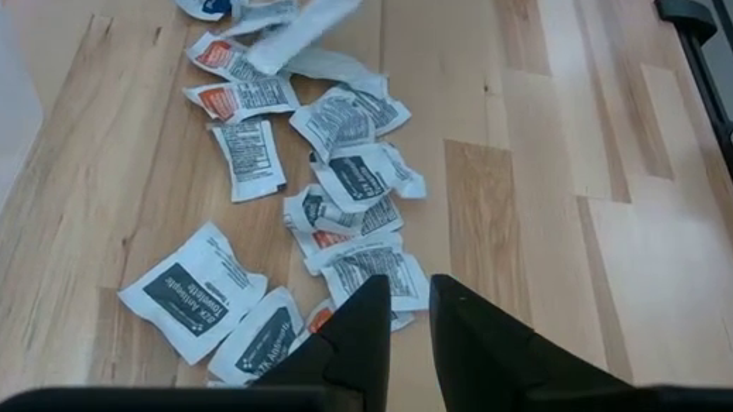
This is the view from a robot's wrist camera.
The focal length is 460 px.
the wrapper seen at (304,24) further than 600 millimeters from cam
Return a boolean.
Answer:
false
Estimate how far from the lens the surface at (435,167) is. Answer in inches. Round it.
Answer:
11 inches
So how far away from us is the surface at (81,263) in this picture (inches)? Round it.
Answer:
8 inches
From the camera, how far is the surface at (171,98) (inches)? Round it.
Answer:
10 inches
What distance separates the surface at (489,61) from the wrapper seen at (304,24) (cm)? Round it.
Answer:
14 centimeters
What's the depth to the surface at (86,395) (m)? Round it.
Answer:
0.03 meters
